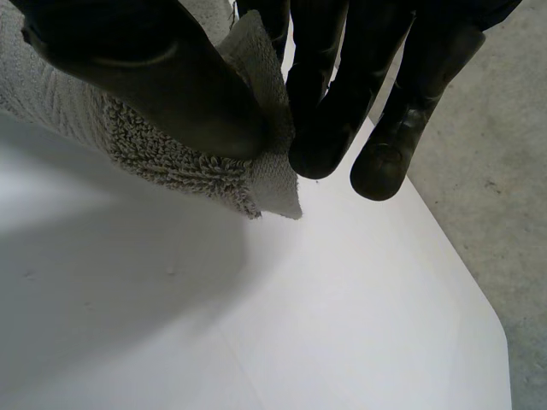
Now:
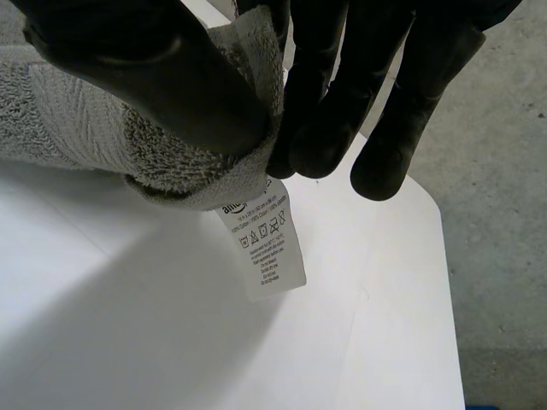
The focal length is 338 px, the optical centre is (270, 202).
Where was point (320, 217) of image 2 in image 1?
[410, 338]
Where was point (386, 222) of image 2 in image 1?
[463, 351]
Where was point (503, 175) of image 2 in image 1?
out of view
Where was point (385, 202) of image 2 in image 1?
[462, 324]
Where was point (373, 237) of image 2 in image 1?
[451, 370]
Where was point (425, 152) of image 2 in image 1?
[507, 274]
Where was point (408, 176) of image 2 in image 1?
[481, 291]
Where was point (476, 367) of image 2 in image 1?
out of view
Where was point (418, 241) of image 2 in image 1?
[488, 379]
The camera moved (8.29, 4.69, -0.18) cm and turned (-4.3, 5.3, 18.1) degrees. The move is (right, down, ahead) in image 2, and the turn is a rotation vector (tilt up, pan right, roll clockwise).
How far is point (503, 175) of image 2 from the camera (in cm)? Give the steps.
Match in image 1: out of view, so can't triangulate
Depth ≈ 58.7 cm
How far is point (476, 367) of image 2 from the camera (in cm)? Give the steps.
Match in image 1: out of view, so can't triangulate
Depth ≈ 77.9 cm
